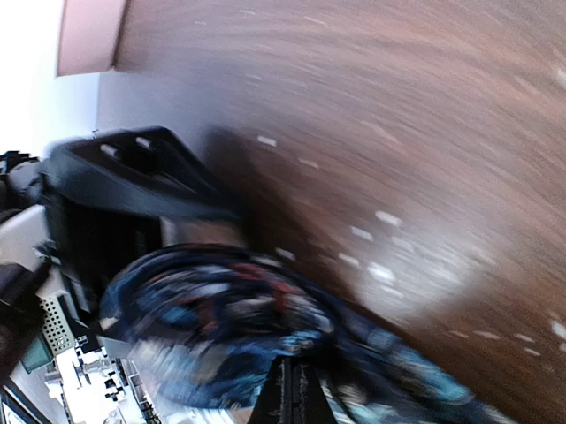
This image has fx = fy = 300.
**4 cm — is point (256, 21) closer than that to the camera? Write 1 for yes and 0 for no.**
0

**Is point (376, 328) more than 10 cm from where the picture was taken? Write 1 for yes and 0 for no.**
0

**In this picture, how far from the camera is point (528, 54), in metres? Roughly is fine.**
About 0.04 m.

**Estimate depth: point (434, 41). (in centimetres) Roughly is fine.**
Roughly 6 cm from the viewpoint.

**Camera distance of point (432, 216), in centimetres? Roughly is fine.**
Approximately 7 cm.

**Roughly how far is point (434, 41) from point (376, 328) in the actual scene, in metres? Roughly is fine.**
Approximately 0.08 m.

